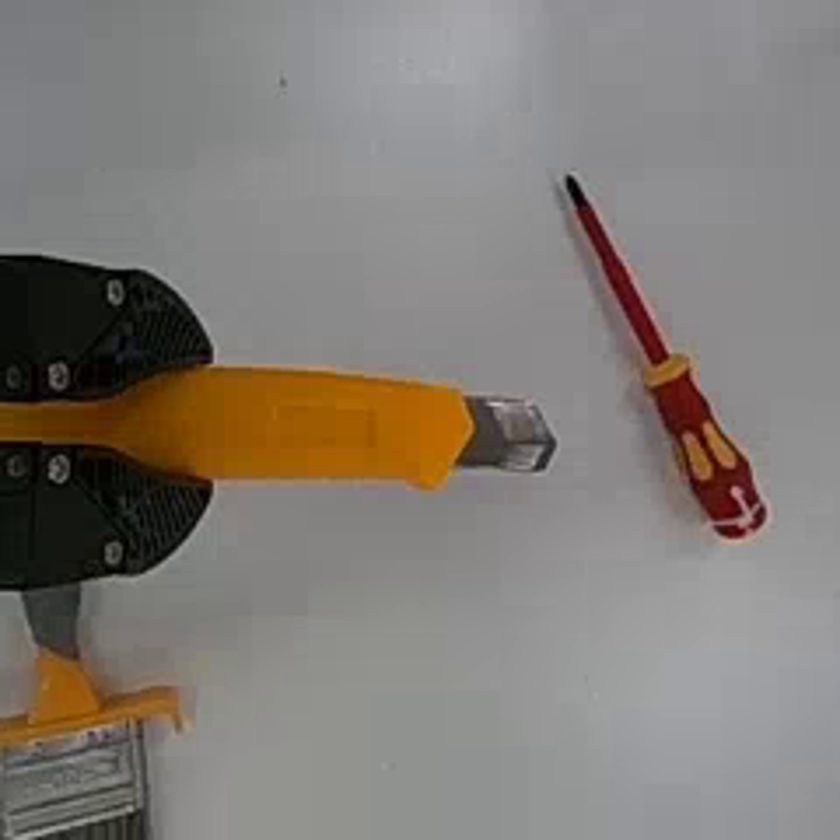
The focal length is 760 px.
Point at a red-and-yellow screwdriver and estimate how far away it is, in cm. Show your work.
Position in the image: (715, 463)
Edge pixels: (570, 175), (749, 532)
Span in pixels = √((749 − 570)² + (532 − 175)²) = 399 px
Physical span ≈ 19.6 cm
Depth = focal length × physical span / span in pixels = 760 × 19.6 / 399 = 37.3 cm
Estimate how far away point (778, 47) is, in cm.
42.5
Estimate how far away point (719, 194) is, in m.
0.409
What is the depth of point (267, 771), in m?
0.315
